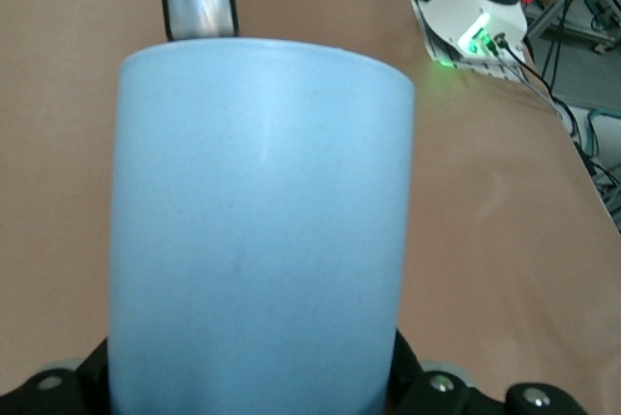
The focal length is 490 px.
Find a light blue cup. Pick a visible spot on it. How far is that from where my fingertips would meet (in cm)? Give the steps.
Where the fingertips would meet: pixel (261, 324), depth: about 16.4 cm
Light blue cup: pixel (261, 173), depth: about 9.7 cm
Ahead = object depth - fingertip depth = 9.7 - 16.4 = -6.7 cm
Right of the fingertips: about 0.4 cm
Down from the fingertips: about -5.6 cm
Total distance = sqrt(ahead^2 + right^2 + down^2) = sqrt((-6.7)^2 + 0.4^2 + (-5.6)^2) = 8.7 cm
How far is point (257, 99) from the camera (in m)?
0.10
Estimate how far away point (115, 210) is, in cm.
11.3
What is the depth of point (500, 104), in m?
0.88
